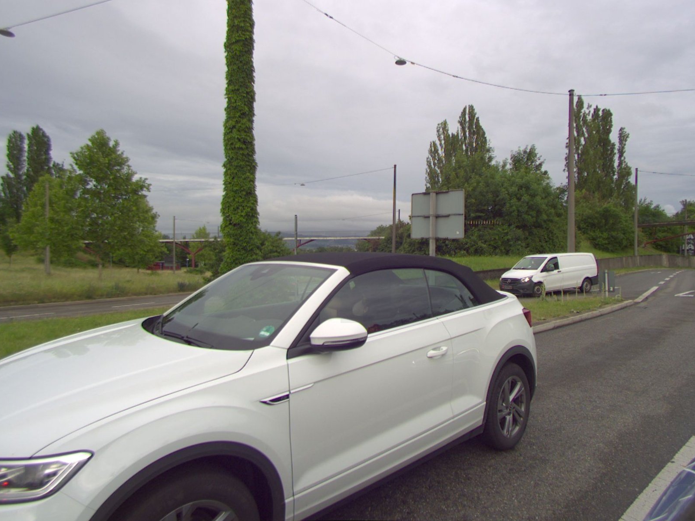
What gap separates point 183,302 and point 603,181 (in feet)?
280

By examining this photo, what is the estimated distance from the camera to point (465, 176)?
127ft

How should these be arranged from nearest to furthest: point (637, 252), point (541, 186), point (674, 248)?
point (541, 186) < point (637, 252) < point (674, 248)

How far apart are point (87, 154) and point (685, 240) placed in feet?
287

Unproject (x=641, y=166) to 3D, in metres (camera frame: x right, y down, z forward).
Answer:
(35.53, -10.97, 51.60)

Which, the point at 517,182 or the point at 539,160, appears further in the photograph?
the point at 539,160

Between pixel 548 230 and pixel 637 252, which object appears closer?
pixel 548 230

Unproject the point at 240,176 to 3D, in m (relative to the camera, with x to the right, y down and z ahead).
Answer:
(-3.53, -2.65, 14.24)

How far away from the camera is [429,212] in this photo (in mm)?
14439

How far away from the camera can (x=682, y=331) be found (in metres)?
8.84

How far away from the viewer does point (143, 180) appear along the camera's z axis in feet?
99.8

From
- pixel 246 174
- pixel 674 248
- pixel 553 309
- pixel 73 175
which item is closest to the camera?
pixel 553 309

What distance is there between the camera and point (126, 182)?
30.6 meters

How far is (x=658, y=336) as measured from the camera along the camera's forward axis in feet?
27.3

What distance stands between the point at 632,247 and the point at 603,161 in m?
25.7

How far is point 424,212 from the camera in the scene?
14545 mm

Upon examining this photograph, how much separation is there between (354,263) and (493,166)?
4129 cm

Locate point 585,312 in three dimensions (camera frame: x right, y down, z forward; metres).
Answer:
(6.04, 1.26, 10.91)

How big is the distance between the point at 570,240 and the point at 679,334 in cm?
2185

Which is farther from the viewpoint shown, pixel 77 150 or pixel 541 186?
pixel 541 186

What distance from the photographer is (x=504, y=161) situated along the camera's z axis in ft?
138

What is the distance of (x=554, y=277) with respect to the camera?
19.3 m

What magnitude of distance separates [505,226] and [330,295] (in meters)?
32.1
